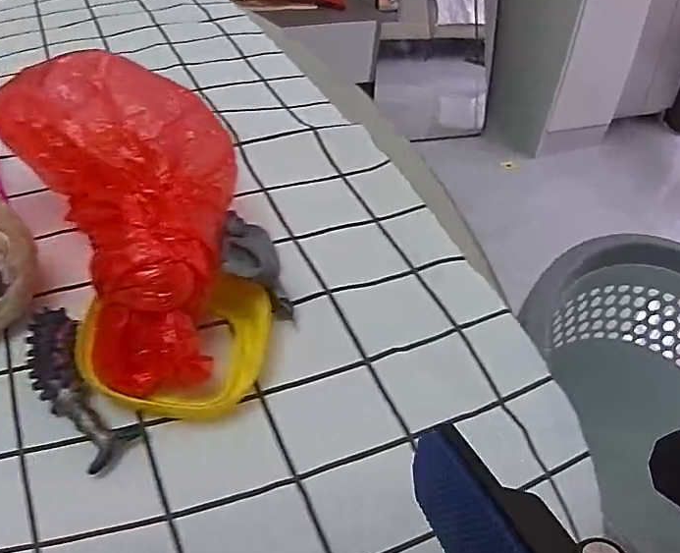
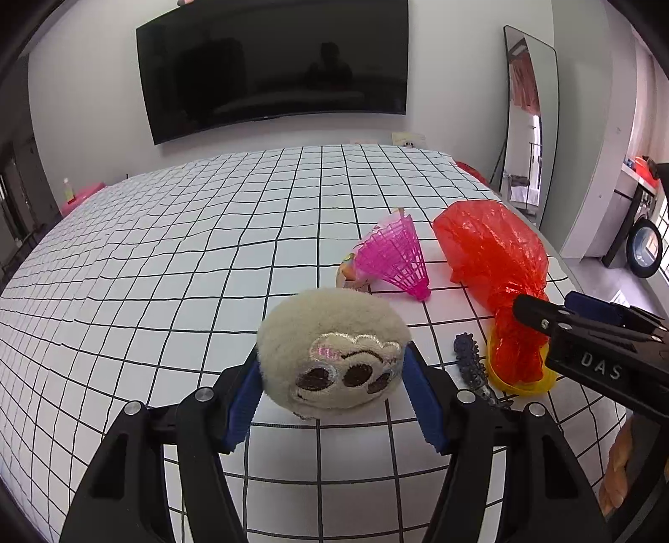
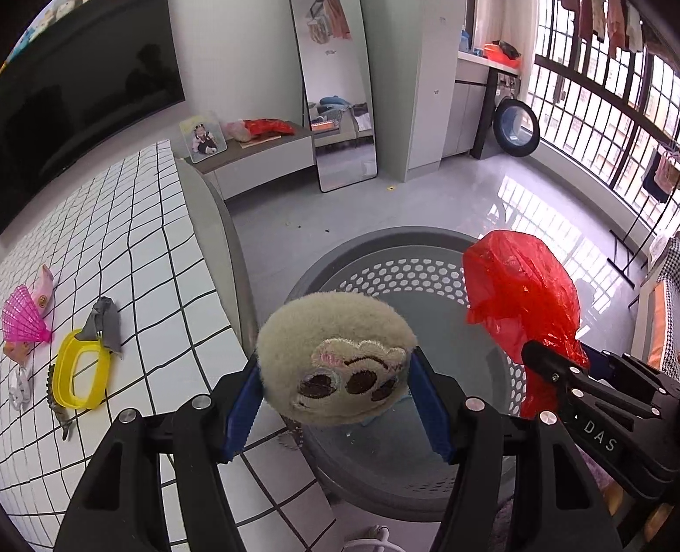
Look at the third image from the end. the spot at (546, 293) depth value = 33.6 centimeters.
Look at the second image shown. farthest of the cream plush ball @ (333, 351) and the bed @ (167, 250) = The bed.
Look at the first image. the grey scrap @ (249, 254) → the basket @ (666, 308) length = 34.3 centimeters.
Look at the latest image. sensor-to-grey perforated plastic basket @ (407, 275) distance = 30.3 centimeters.
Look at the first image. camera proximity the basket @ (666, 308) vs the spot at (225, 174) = The spot at (225, 174).
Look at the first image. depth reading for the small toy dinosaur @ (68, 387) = 20.2 centimeters.
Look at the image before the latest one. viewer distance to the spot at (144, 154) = 119.1 centimeters.
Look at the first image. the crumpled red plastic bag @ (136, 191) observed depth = 21.5 centimeters.
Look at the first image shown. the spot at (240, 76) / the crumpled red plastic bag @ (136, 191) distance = 21.8 centimeters.
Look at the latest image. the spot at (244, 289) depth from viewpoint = 20.5 centimeters.
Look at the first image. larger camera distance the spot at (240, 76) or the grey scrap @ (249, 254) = The spot at (240, 76).
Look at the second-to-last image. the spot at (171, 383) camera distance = 16.4 centimeters.
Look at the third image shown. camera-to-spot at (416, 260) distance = 28.8 centimeters.
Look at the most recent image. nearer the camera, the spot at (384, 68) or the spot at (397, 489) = The spot at (397, 489).
